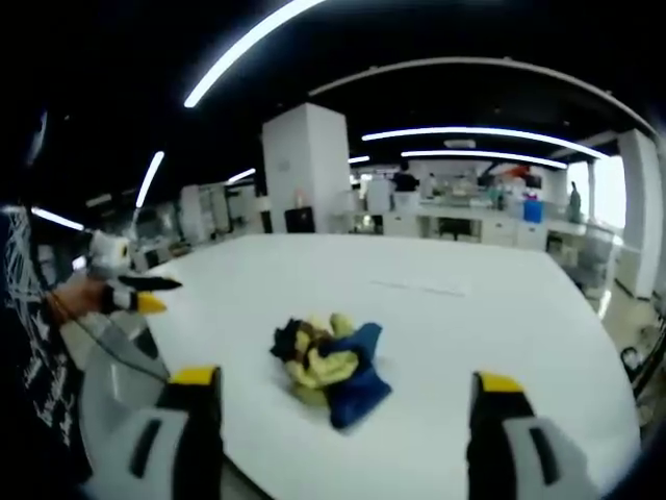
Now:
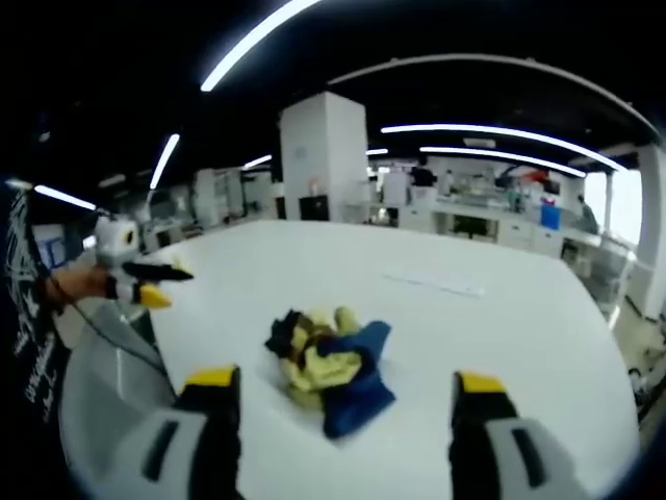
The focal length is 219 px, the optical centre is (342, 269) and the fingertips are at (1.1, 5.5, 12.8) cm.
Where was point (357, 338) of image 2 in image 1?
[353, 339]
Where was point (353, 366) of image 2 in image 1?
[351, 364]
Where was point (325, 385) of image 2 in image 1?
[328, 382]
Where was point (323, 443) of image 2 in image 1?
[330, 433]
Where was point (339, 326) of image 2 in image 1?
[335, 330]
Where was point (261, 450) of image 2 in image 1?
[274, 445]
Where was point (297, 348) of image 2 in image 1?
[300, 351]
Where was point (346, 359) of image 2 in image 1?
[344, 358]
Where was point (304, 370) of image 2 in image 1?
[308, 370]
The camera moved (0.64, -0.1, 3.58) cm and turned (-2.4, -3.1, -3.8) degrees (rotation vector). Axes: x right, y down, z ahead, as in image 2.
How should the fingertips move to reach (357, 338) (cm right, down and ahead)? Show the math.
Match in image 1: (353, 339)
Lens distortion: small
With the camera's turn undone = (353, 339) rotated by (2.4, 3.1, 3.8) degrees = (360, 330)
Disparity in y = 330 − 338 = -8 px, too small to triangulate
Depth by eye ≈ 28.6 cm
Right of the camera ≈ 2.1 cm
Down from the camera ≈ 9.3 cm
Offset = (right, down, depth) − fingertips = (2.1, 9.3, 28.6) − (1.1, 5.5, 12.8) = (1.0, 3.8, 15.8) cm
Between the fingers? no
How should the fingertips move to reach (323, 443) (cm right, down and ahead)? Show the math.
Match in image 1: (330, 433)
Lens distortion: too large to triangulate
Depth by eye ≈ 19.2 cm
Right of the camera ≈ -2.2 cm
Down from the camera ≈ 19.8 cm
Offset = (right, down, depth) − fingertips = (-2.2, 19.8, 19.2) − (1.1, 5.5, 12.8) = (-3.3, 14.3, 6.4) cm
Between the fingers? no
